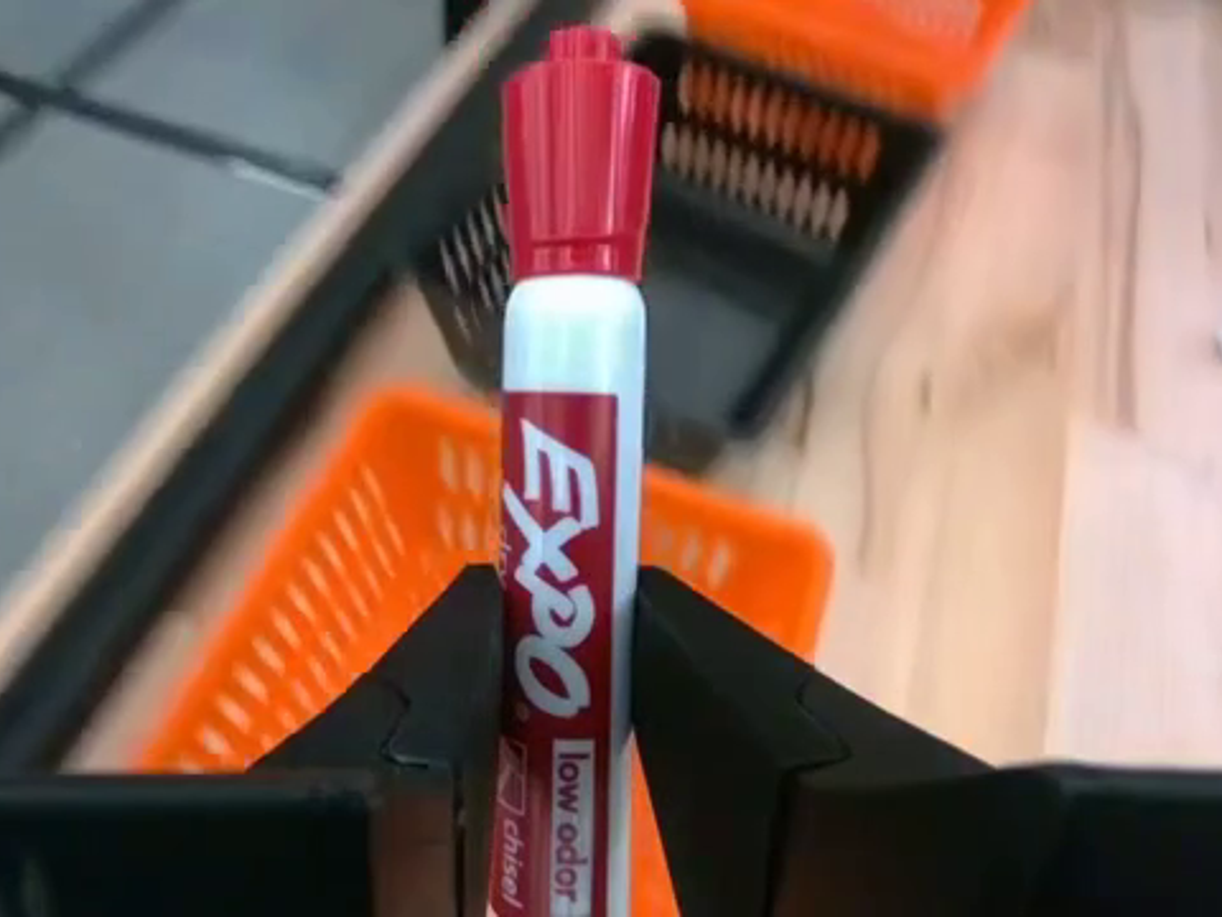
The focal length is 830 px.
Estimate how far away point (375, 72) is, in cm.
183.0
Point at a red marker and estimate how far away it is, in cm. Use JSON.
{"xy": [581, 98], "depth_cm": 8.8}
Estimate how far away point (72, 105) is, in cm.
176.9
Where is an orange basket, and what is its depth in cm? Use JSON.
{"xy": [395, 523], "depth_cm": 21.6}
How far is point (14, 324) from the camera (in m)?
1.425
